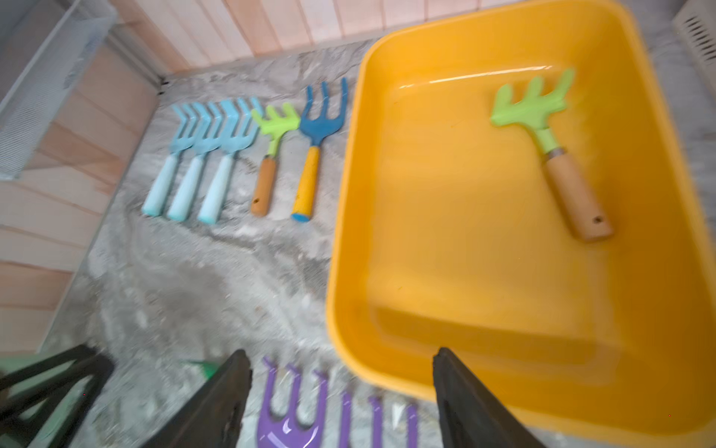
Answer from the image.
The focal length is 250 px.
### Measuring sideways from the wooden handle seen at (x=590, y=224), which edge of the frame, right or left, could a ruler reach only in the longest distance?
left

### If the wooden handle gets towed away from the middle of the image, which side goes last, right or left?
left

### If pixels are streamed from the bottom row upward, does the purple rake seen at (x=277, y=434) arrive after the wooden handle?
no

### Suppose the photo is turned upside down. Does the wooden handle end up nearer the bottom than the purple rake?
yes

